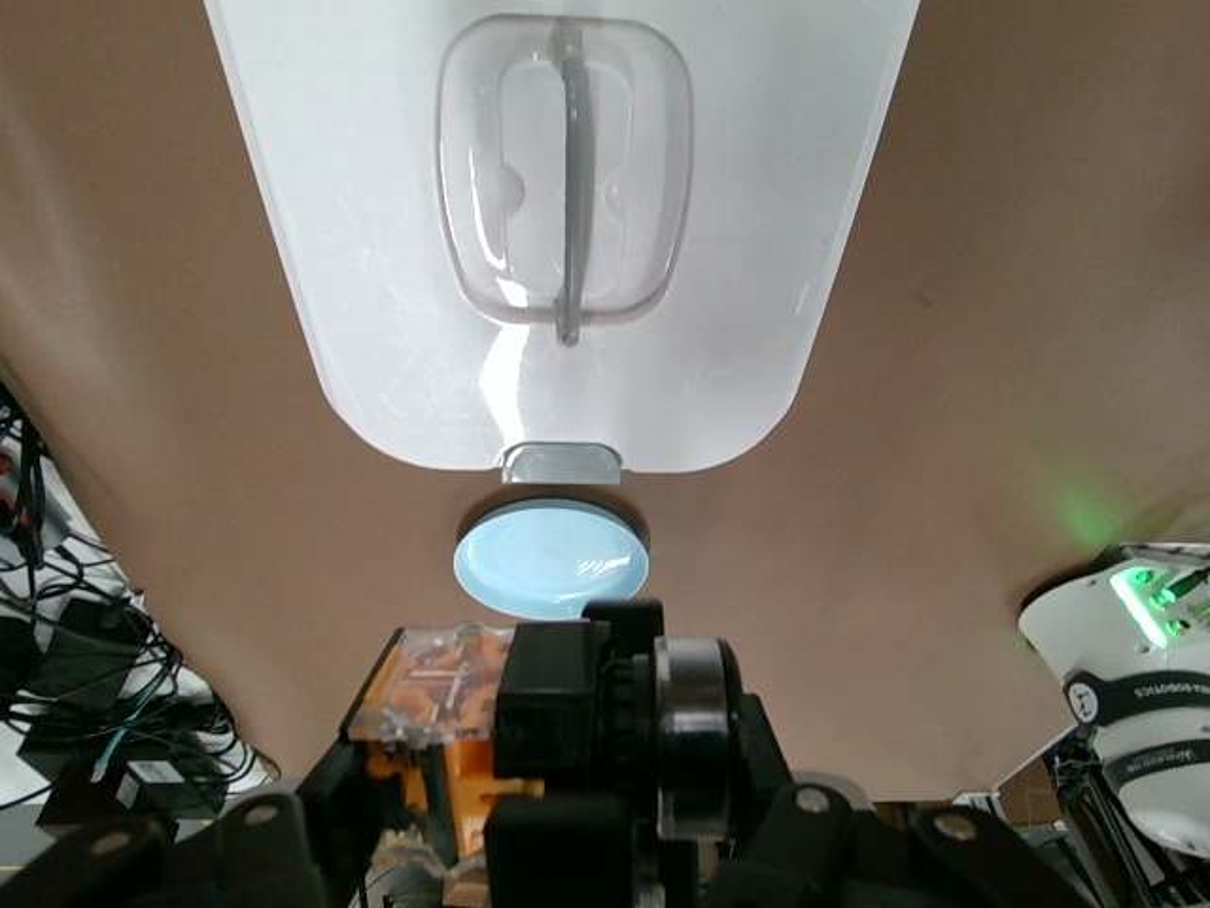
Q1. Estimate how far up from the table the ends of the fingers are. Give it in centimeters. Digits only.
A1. 35.3

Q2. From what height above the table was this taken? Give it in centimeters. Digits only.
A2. 42.3

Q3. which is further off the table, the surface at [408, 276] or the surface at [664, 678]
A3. surface at [664, 678]

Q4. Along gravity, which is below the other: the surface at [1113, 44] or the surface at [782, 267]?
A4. surface at [1113, 44]

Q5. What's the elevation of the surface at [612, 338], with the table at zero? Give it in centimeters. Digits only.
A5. 15.0

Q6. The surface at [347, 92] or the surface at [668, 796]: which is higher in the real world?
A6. surface at [668, 796]

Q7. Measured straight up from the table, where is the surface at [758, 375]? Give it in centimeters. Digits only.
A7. 14.8

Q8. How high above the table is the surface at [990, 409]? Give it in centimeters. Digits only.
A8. 0.0

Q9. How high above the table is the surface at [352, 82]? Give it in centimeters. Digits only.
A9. 14.9

